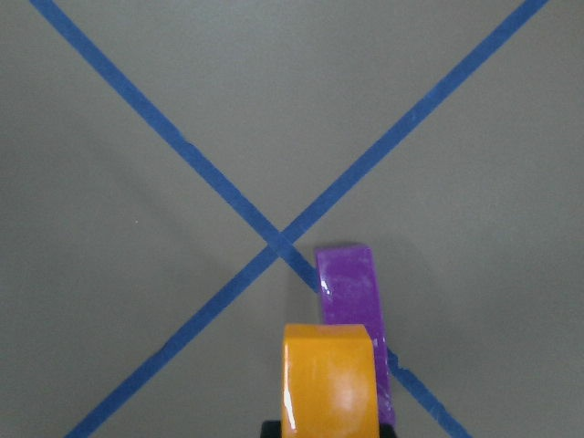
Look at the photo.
(1) What is the depth value of point 485,310? Use a full sentence.
Solution: The distance from the camera to point 485,310 comes out to 255 mm.
(2) Give the depth of point 561,329 relative to the camera. Use a full sentence.
Solution: Point 561,329 sits 257 mm from the camera.
(3) Could you check if point 516,391 is closer to the camera than 630 mm? Answer yes or no.
Solution: yes
(4) Distance of point 516,391 relative to point 54,202? Use a full sentence.
Solution: The estimated distance from point 516,391 to point 54,202 is 301 mm.
